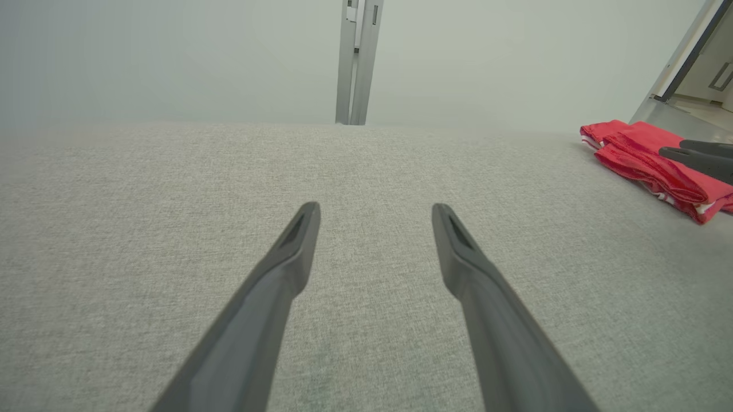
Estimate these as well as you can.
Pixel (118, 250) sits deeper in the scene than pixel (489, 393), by 4.6 inches.
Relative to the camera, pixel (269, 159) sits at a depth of 11.2 inches.
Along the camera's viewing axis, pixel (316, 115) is 27.2 inches out.
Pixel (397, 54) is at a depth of 25.1 inches.
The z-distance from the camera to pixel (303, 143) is 12.8 inches.
